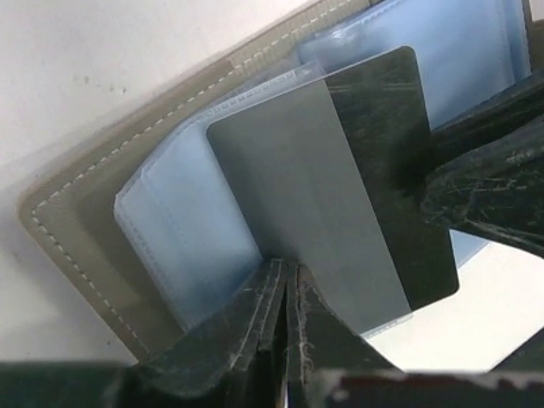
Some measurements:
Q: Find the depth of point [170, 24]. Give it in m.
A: 0.120 metres.
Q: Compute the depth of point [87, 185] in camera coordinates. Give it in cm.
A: 12.1 centimetres.
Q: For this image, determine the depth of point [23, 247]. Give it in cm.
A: 11.9 centimetres.
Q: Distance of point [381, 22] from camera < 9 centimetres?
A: No.
